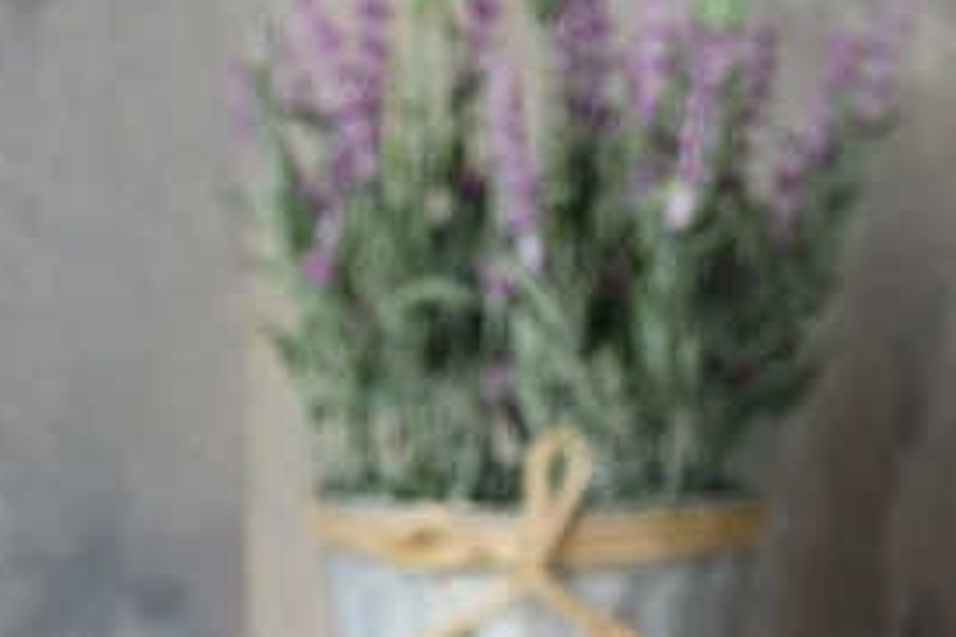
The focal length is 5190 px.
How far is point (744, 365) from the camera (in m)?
1.055
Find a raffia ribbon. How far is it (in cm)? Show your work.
Position in the image: (541, 554)
Endpoints: (330, 547), (754, 540)
Span in pixels = sqrt((754 - 330)^2 + (547 - 540)^2) = 424 px
True span ≈ 8.4 cm
Depth = focal length * true span / span in pixels = 5190 * 8.4 / 424 = 102.8 cm
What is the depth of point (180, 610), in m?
1.255
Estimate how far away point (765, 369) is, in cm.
105.9
